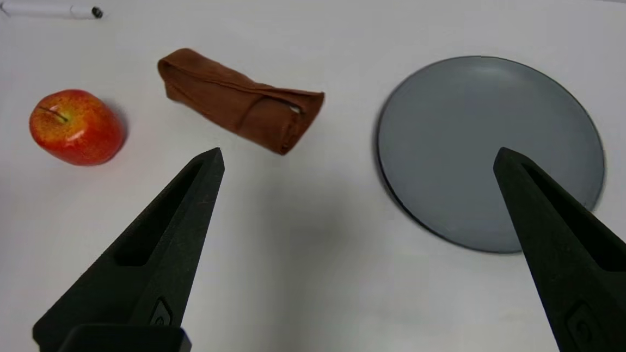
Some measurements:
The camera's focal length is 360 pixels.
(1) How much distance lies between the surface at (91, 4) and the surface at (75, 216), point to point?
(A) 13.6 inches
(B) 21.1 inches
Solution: (A)
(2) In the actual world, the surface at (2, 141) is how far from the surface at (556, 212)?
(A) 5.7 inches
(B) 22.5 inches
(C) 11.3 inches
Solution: (B)
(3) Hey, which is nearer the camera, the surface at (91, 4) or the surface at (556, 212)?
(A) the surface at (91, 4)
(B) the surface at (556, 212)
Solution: (B)
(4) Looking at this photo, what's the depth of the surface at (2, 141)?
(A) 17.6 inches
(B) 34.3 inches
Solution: (A)
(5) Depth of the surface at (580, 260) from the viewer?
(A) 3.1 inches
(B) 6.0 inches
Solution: (A)
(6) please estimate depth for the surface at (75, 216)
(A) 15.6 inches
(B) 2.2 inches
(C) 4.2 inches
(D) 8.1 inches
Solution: (A)
